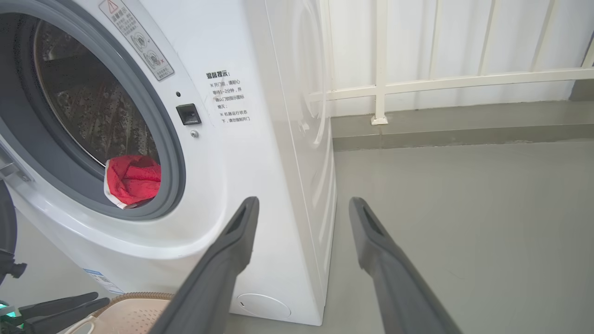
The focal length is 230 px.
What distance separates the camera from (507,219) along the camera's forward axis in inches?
22.34

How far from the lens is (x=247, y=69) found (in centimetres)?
18.2

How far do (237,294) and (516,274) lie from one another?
0.568 m

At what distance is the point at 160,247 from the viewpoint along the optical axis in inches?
15.51

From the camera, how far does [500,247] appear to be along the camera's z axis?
0.507 meters

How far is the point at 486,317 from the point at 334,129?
78.9 cm

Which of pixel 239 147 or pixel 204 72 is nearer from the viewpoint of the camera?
pixel 204 72

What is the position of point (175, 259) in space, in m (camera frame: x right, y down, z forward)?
(-0.205, 0.157, 0.378)

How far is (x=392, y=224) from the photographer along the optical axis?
632 mm

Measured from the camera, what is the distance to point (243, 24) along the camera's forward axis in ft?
0.542

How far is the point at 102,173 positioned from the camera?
1.387 ft

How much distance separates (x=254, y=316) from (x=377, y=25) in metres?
0.936

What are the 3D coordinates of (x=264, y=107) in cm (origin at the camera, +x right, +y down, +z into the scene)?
(-2.8, -5.2, 19.8)

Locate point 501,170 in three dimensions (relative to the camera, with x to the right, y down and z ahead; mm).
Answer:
(679, 12, 727)

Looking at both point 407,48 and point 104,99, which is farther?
point 407,48

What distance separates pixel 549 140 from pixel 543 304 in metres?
0.726

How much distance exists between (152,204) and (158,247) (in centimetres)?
11.0

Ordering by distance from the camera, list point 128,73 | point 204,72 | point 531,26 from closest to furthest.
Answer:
point 204,72 → point 128,73 → point 531,26

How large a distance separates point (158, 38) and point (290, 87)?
0.132 metres

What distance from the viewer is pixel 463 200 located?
65.2 centimetres

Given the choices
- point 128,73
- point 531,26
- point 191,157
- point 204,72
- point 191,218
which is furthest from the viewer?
point 531,26

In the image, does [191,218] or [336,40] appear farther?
[336,40]

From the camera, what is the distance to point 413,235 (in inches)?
23.00
